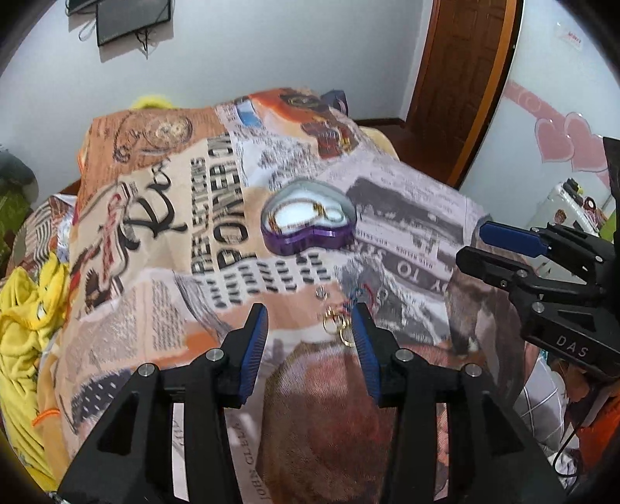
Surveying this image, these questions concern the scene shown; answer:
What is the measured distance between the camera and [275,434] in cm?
11.9

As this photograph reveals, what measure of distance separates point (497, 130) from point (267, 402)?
1317 mm

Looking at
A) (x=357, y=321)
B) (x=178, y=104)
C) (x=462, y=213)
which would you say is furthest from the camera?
(x=178, y=104)

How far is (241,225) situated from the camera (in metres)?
0.265

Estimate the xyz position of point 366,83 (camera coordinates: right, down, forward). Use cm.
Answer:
(43.7, -129.7, 149.8)

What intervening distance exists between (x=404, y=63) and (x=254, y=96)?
5.406ft

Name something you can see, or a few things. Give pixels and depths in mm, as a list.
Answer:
- purple heart-shaped jewelry box (308, 219): 249 mm
- small silver stud (321, 294): 216 mm
- wooden door (461, 85): 1208 mm

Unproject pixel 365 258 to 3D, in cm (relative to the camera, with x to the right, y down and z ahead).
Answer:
(5.6, 0.9, 23.9)

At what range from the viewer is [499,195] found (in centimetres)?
91.3

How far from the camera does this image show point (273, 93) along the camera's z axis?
0.653 metres

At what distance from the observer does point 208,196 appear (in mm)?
290

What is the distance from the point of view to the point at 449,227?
0.273 m

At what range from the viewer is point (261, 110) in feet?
1.973

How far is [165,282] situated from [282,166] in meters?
0.231

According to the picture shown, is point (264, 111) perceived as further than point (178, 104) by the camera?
No

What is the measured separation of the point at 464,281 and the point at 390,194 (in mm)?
157

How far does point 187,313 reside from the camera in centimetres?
17.1

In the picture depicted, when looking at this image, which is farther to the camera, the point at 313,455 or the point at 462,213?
the point at 462,213
